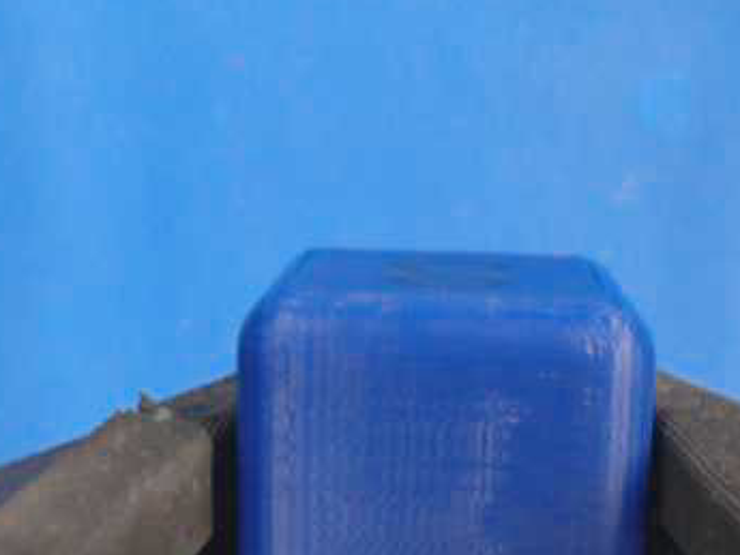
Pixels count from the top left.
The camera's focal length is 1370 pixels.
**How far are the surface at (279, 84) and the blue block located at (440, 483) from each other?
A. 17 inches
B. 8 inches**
B. 8 inches

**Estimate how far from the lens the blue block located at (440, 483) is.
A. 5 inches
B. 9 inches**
A. 5 inches

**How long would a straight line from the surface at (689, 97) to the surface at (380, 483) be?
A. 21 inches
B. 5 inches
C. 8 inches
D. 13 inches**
C. 8 inches

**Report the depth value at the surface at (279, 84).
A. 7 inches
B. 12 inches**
B. 12 inches

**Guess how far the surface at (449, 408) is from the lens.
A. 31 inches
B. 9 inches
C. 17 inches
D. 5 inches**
D. 5 inches

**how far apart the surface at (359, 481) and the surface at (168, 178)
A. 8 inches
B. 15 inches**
A. 8 inches

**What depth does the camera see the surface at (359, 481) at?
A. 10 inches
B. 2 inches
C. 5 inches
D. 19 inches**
C. 5 inches

